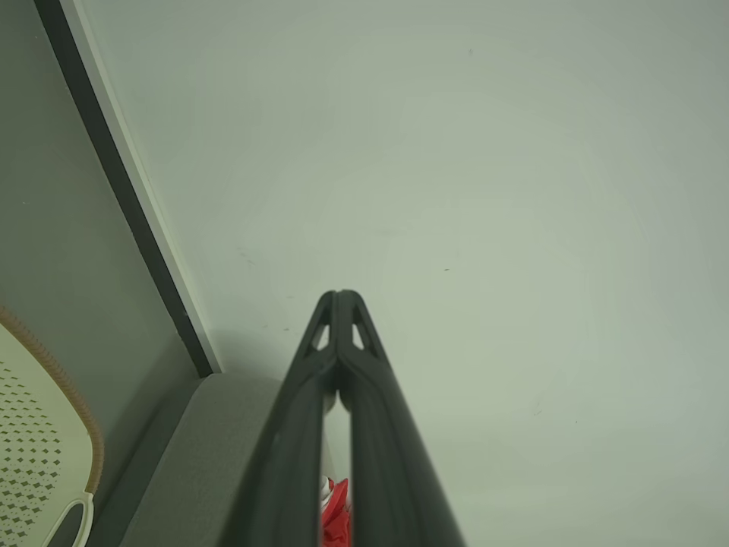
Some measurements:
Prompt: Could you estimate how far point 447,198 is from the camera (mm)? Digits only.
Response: 626

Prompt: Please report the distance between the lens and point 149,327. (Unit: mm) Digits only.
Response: 702

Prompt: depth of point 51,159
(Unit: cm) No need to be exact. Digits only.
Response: 50

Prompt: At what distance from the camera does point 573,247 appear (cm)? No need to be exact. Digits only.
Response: 67

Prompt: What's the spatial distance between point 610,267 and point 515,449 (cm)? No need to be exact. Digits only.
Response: 50

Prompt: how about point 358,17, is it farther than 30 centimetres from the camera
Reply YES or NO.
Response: YES

